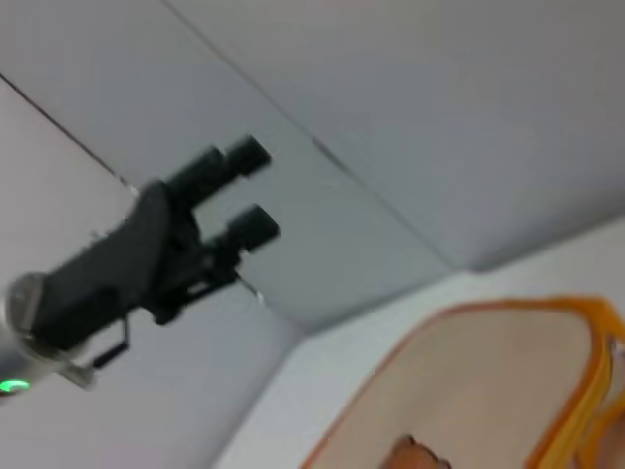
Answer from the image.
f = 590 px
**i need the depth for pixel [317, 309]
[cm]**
91.5 cm

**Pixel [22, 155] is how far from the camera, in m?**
0.898 m

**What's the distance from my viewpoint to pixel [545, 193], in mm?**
524 mm

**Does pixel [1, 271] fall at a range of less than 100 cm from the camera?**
Yep

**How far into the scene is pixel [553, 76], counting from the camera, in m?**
0.446 m

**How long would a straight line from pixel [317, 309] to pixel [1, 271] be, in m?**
0.451 m

